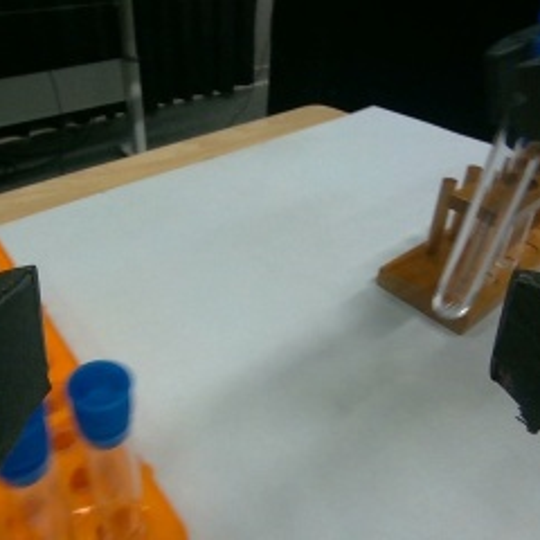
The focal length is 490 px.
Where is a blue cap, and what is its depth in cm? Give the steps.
Position in the image: (97, 385)
Opposite edges: (99, 361), (99, 446)
Size in pixels = 446 - 361 = 85 px
Physical size ≈ 2.2 cm
Distance from the camera = focal length · physical size / size in pixels = 490 · 2.2 / 85 = 12.7 cm
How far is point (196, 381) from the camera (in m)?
0.28
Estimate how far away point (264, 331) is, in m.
0.31
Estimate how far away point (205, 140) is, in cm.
61.2
